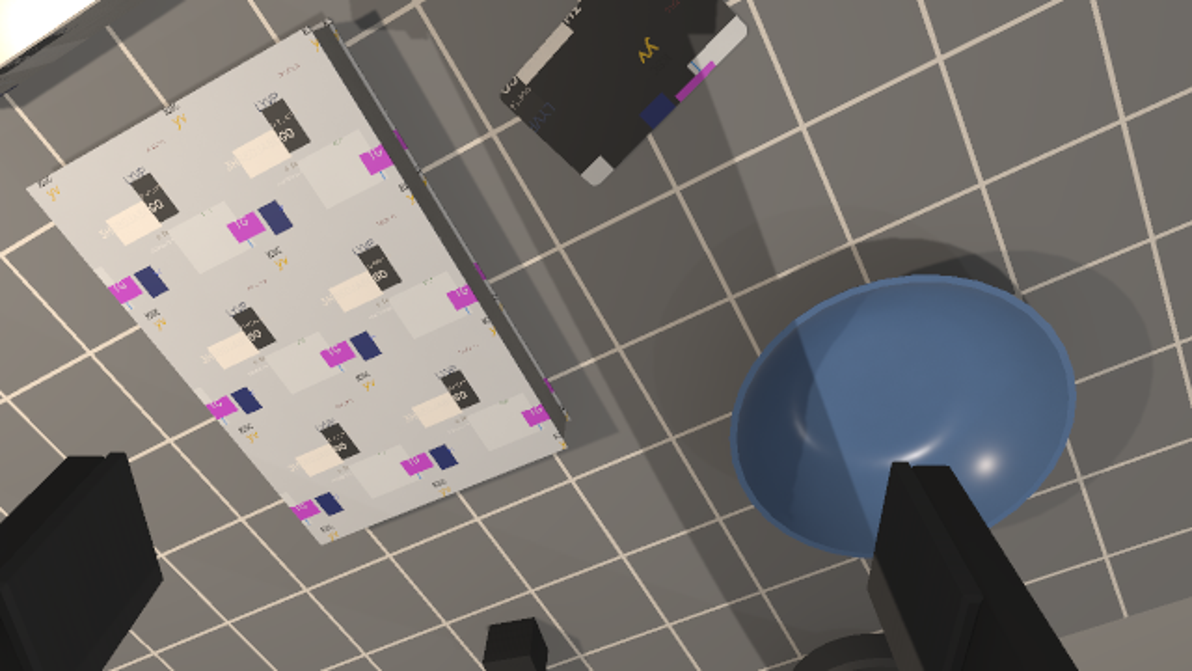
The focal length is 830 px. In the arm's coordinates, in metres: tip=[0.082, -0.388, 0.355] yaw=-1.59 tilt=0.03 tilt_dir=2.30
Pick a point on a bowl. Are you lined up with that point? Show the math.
Bowl: pixel (900, 401)
Where the gripper would land: (593, 79)
Error right in the picture ~ 0.143 m
Error up in the picture ~ -0.143 m
Picture right, in the arm's axes = (cos(yaw), sin(yaw)) = (cos(-1.59), sin(-1.59)) = (-0.019, -1.000)
Picture up, in the arm's axes = (-sin(yaw), cos(yaw)) = (1.000, -0.019)
Move = error right * picture right + error up * picture up = 0.143 * (-0.019, -1.000) + (-0.143) * (1.000, -0.019) = (-0.146, -0.140) m
Goal = tip + move = (0.082, -0.388) + (-0.146, -0.140) = (-0.064, -0.528) m
Length of the move = sqrt((-0.146)**2 + (-0.140)**2) = 0.202 m
Lined up (within 0.02 m)? 0.202 >= 0.02, so no
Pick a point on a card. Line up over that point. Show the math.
Card: pixel (619, 75)
Where the gripper would land: (593, 79)
Error right in the picture ~ 0.010 m
Error up in the picture ~ 0.002 m
Picture right, in the arm's axes = (cos(yaw), sin(yaw)) = (cos(-1.59), sin(-1.59)) = (-0.019, -1.000)
Picture up, in the arm's axes = (-sin(yaw), cos(yaw)) = (1.000, -0.019)
Move = error right * picture right + error up * picture up = 0.010 * (-0.019, -1.000) + 0.002 * (1.000, -0.019) = (0.002, -0.010) m
Goal = tip + move = (0.082, -0.388) + (0.002, -0.010) = (0.084, -0.398) m
Length of the move = sqrt(0.002**2 + (-0.010)**2) = 0.010 m
Lined up already (within 0.02 m)? 0.010 < 0.02, so yes
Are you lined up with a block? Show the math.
Block: pixel (514, 647)
Where the gripper would land: (593, 79)
Error right in the picture ~ -0.041 m
Error up in the picture ~ -0.293 m
Picture right, in the arm's axes = (cos(yaw), sin(yaw)) = (cos(-1.59), sin(-1.59)) = (-0.019, -1.000)
Picture up, in the arm's axes = (-sin(yaw), cos(yaw)) = (1.000, -0.019)
Move = error right * picture right + error up * picture up = -0.041 * (-0.019, -1.000) + (-0.293) * (1.000, -0.019) = (-0.292, 0.047) m
Goal = tip + move = (0.082, -0.388) + (-0.292, 0.047) = (-0.210, -0.341) m
Length of the move = sqrt((-0.292)**2 + 0.047**2) = 0.296 m
Lined up (within 0.02 m)? 0.296 >= 0.02, so no
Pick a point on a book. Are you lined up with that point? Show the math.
Book: pixel (311, 287)
Where the gripper would land: (593, 79)
Error right in the picture ~ -0.116 m
Error up in the picture ~ -0.081 m
Picture right, in the arm's axes = (cos(yaw), sin(yaw)) = (cos(-1.59), sin(-1.59)) = (-0.019, -1.000)
Picture up, in the arm's axes = (-sin(yaw), cos(yaw)) = (1.000, -0.019)
Move = error right * picture right + error up * picture up = -0.116 * (-0.019, -1.000) + (-0.081) * (1.000, -0.019) = (-0.079, 0.118) m
Goal = tip + move = (0.082, -0.388) + (-0.079, 0.118) = (0.003, -0.270) m
Length of the move = sqrt((-0.079)**2 + 0.118**2) = 0.142 m
Lined up (within 0.02 m)? 0.142 >= 0.02, so no
